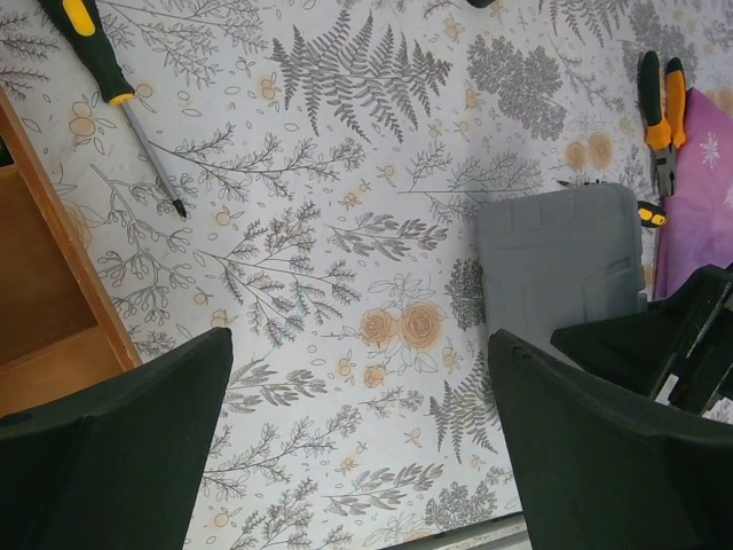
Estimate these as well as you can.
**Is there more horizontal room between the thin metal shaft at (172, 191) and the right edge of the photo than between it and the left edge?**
Yes.

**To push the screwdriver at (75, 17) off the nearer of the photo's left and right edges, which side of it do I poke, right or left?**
Right.

